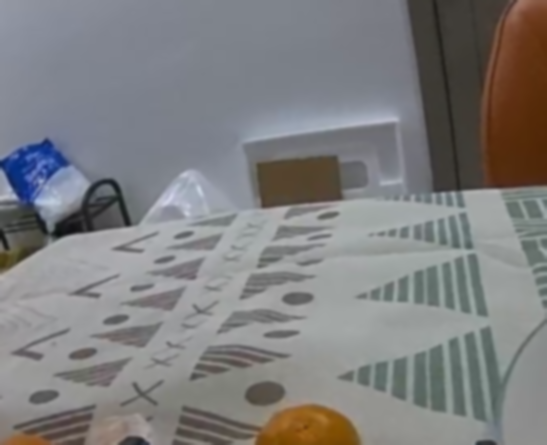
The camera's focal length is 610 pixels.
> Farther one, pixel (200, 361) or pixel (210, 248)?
pixel (210, 248)
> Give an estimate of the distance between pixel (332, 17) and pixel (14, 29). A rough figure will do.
110 cm
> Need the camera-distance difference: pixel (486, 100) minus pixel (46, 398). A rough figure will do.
32 cm
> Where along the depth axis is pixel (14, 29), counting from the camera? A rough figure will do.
190 cm
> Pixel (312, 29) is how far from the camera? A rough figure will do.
165 cm
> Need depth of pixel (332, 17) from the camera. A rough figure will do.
162 cm
